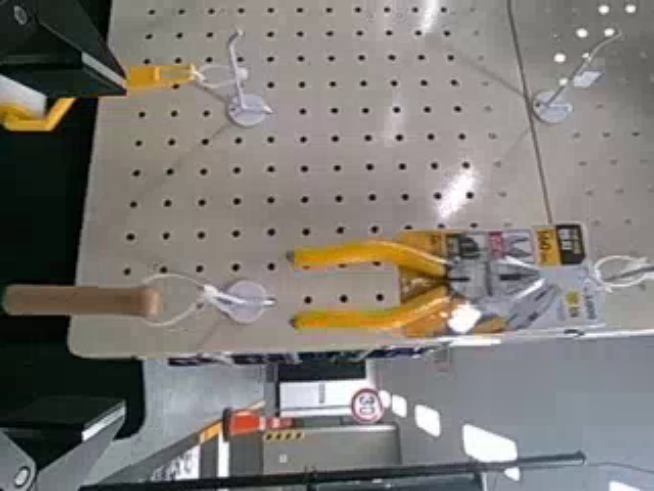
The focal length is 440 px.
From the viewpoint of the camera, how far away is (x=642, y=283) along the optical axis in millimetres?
366

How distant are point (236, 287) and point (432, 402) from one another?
1.888 metres

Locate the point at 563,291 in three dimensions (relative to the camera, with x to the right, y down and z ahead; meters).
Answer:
(0.157, 0.031, 0.288)

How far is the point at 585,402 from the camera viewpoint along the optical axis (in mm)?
1983

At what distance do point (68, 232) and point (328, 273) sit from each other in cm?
22.8

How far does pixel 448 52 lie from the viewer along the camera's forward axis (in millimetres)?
429

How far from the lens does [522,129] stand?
16.01 inches

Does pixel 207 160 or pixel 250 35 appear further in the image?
pixel 250 35

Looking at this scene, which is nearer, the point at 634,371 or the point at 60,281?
the point at 60,281

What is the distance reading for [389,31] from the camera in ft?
1.427

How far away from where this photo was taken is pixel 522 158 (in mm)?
398

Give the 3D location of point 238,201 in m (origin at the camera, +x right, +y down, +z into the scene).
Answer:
(-0.076, -0.038, 0.382)

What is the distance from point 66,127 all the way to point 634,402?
2.422 m

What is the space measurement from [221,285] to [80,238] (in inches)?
5.39

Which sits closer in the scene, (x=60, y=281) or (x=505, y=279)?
(x=505, y=279)

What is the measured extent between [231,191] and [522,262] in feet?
0.778

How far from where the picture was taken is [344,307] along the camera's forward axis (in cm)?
35.4

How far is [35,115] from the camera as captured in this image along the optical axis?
0.340m

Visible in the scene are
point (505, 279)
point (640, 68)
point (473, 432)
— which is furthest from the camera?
point (473, 432)

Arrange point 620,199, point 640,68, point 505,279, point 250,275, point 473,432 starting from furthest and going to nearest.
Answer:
1. point 473,432
2. point 640,68
3. point 620,199
4. point 250,275
5. point 505,279

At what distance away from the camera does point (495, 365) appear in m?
2.059

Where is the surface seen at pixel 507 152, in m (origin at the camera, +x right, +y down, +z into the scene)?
(0.165, -0.085, 0.400)

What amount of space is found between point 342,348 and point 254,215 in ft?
0.434
